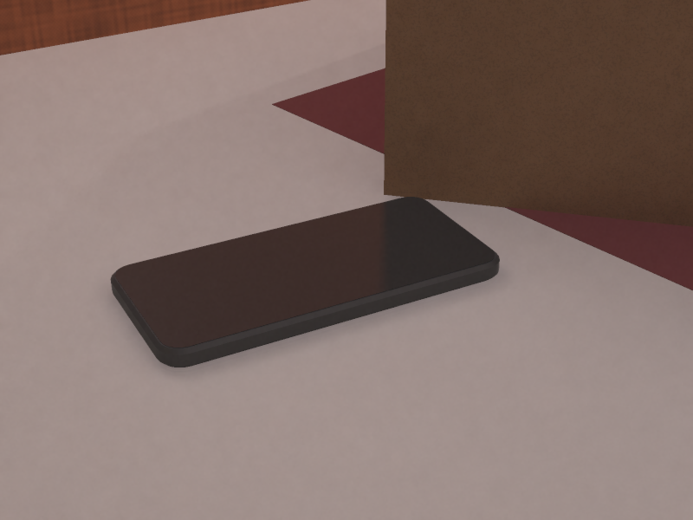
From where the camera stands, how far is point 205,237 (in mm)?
485

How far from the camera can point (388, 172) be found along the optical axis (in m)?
0.514

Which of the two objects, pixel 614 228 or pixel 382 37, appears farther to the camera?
pixel 382 37

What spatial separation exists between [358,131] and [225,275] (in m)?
0.171

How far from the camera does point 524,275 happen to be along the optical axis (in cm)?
45.5

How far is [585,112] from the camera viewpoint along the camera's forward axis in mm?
477

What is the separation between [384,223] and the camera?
478mm

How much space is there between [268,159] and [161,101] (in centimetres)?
10.1

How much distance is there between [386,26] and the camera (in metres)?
0.481

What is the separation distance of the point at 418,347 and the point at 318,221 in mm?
93

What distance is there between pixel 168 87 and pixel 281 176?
14.0cm

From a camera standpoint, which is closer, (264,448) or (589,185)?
(264,448)

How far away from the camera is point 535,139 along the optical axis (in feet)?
1.603

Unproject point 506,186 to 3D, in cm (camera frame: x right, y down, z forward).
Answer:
(7.2, -3.3, 50.3)

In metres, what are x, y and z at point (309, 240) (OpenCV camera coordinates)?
(-0.015, -0.008, 0.465)

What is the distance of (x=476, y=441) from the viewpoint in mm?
363

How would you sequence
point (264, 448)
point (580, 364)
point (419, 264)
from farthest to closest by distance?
1. point (419, 264)
2. point (580, 364)
3. point (264, 448)
